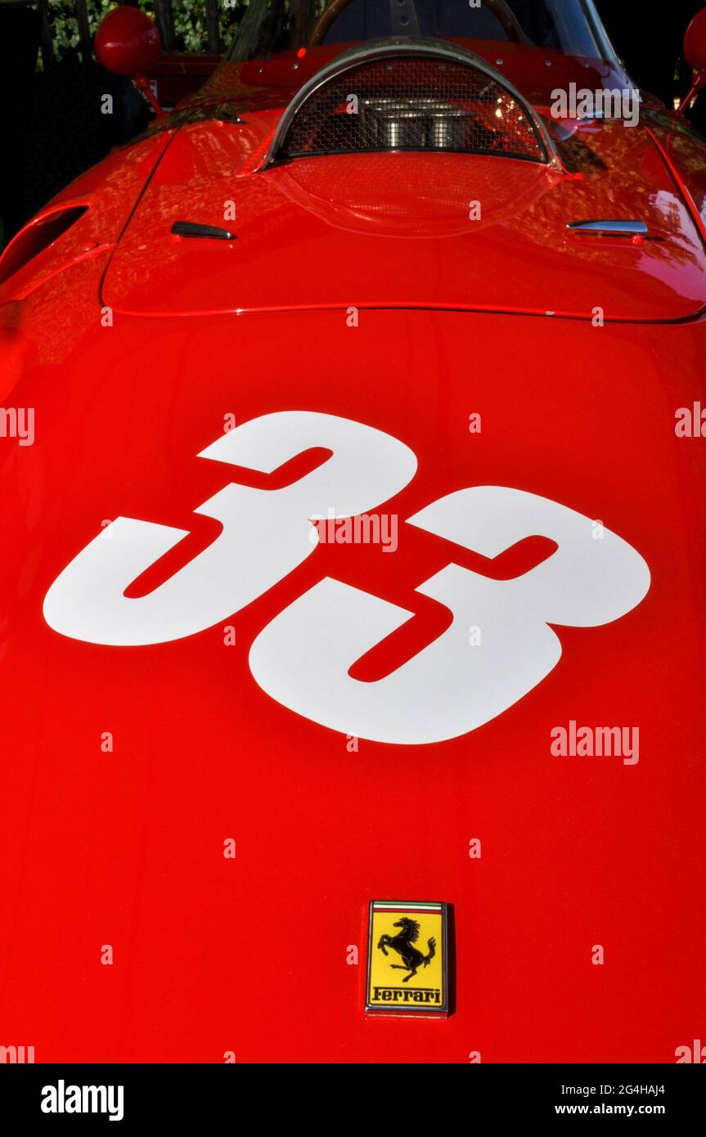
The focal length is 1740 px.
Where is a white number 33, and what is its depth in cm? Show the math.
Position in the image: (348, 611)
Edge pixels: (75, 560), (635, 606)
Apparent span = sqrt((635 - 75)**2 + (606 - 560)**2) = 562 px
Real span ~ 59.5 cm
Depth = focal length * real span / apparent span = 1740 * 59.5 / 562 = 184.2 cm
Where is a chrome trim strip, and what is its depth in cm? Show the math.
Position in the image: (610, 227)
Edge pixels: (566, 226), (648, 229)
Apparent span = sqrt((648 - 566)**2 + (229 - 226)**2) = 82 px
Real span ~ 10.3 cm
Depth = focal length * real span / apparent span = 1740 * 10.3 / 82 = 218.6 cm
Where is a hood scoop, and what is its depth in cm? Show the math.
Position in the image: (411, 107)
Edge pixels: (288, 107), (531, 107)
Apparent span = 531 - 288 = 243 px
Real span ~ 34.5 cm
Depth = focal length * real span / apparent span = 1740 * 34.5 / 243 = 247.0 cm
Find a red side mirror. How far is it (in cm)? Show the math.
Position in the image: (128, 42)
Edge pixels: (115, 8), (139, 74)
Apparent span = sqrt((139 - 115)**2 + (74 - 8)**2) = 70 px
Real span ~ 12.6 cm
Depth = focal length * real span / apparent span = 1740 * 12.6 / 70 = 313.2 cm
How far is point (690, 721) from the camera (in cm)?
177.5
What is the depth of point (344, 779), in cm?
173.5
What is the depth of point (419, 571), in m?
1.850
